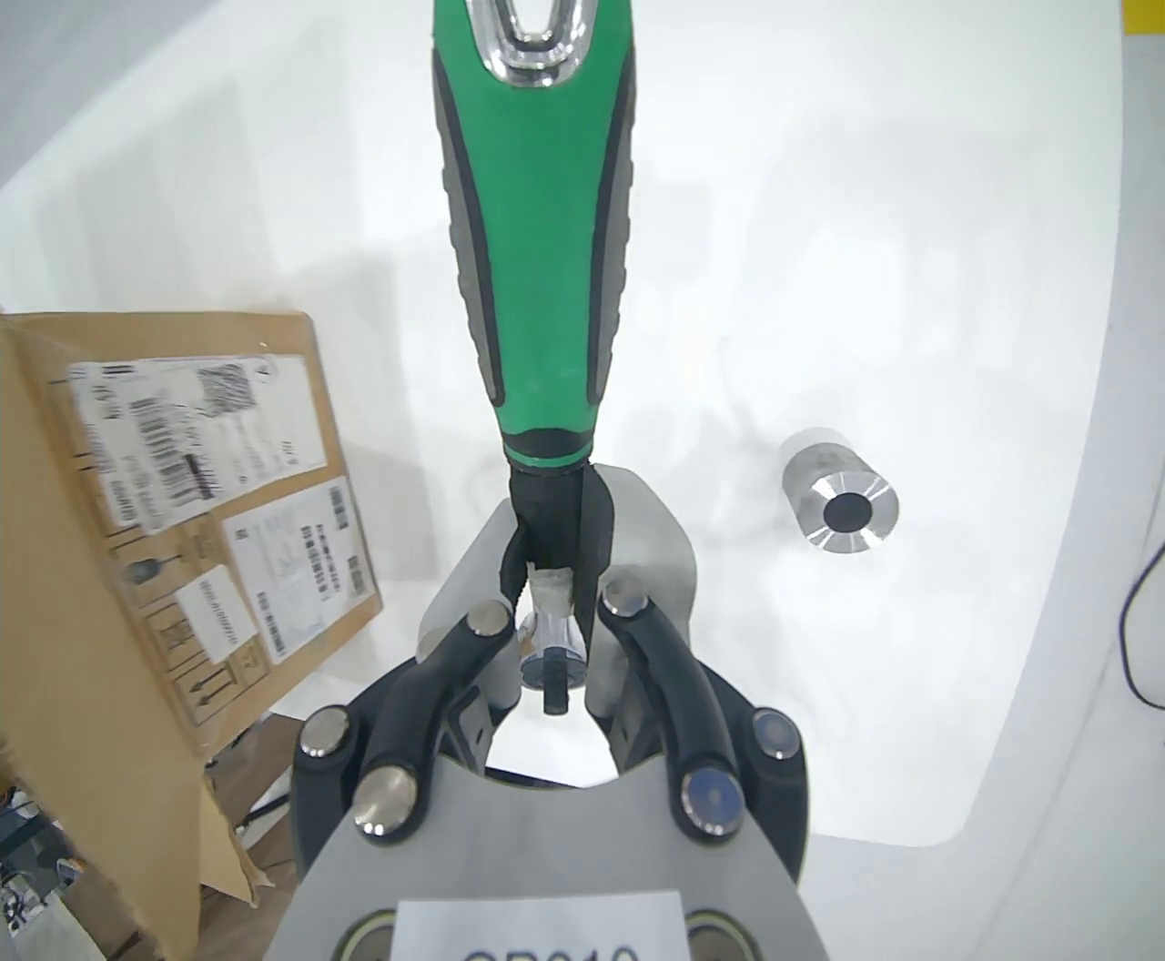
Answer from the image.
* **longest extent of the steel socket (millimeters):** 56
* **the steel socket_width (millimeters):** 38
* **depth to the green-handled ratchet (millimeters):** 69
